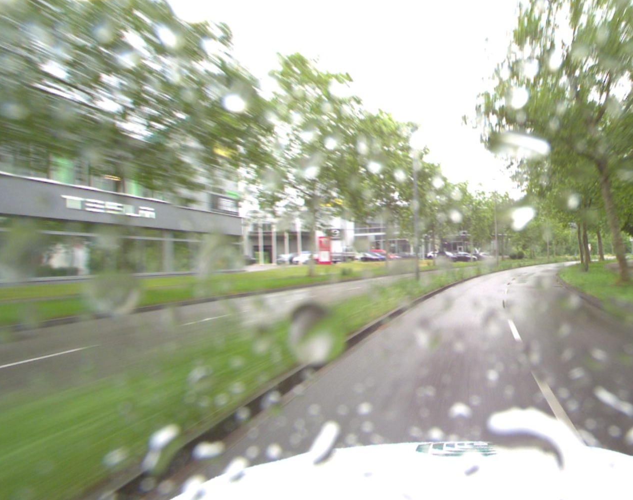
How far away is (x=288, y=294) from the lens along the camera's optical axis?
2315 cm

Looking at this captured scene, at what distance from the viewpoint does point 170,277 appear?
3614 cm

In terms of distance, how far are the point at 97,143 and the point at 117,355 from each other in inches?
359

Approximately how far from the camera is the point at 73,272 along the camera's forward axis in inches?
1147

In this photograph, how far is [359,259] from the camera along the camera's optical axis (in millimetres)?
66189

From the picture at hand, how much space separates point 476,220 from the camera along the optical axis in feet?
231

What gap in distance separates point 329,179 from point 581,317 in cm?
2544

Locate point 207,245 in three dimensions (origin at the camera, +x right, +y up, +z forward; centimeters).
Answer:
(-761, 29, 4055)

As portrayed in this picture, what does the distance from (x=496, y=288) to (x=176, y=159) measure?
50.8 ft

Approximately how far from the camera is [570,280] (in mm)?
23586

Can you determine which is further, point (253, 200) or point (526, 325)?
point (253, 200)

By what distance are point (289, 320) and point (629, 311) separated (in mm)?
8494

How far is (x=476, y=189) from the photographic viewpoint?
73.3 metres

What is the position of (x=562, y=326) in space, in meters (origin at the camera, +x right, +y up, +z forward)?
(5.47, -1.72, 9.88)

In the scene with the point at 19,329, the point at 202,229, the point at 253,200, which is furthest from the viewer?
the point at 202,229

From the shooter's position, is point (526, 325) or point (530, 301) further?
point (530, 301)

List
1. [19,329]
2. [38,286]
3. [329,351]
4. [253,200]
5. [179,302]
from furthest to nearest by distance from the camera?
[253,200]
[38,286]
[179,302]
[19,329]
[329,351]

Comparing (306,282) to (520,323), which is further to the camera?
(306,282)

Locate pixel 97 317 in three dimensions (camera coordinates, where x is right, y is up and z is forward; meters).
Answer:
(-5.53, -1.80, 15.12)

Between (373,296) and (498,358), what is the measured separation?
787 cm

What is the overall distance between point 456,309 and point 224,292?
10350mm

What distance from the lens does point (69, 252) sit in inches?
1139

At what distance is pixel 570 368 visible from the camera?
6.04 metres
